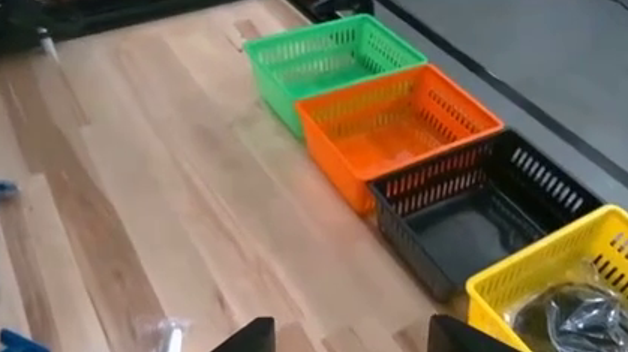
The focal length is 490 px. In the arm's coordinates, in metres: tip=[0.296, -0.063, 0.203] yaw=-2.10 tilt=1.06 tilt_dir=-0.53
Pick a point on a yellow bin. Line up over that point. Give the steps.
Yellow bin: at (604, 288)
Spot straight below the gripper: below the image
Error right in the image ≈ 0.213 m
Error up in the image ≈ 0.162 m
Image right, in the arm's axes = (cos(yaw), sin(yaw)) = (cos(-2.10), sin(-2.10)) = (-0.505, -0.863)
Image up, in the arm's axes = (-sin(yaw), cos(yaw)) = (0.863, -0.505)
Move = error right × image right + error up × image up = 0.213 × (-0.505, -0.863) + 0.162 × (0.863, -0.505) = (0.032, -0.266) m
New position = tip + move = (0.296, -0.063) + (0.032, -0.266) = (0.328, -0.329) m
Length of the move = √(0.032² + (-0.266)²) = 0.268 m
Lined up to begin with (within 0.02 m)? 0.268 ≥ 0.02, so no
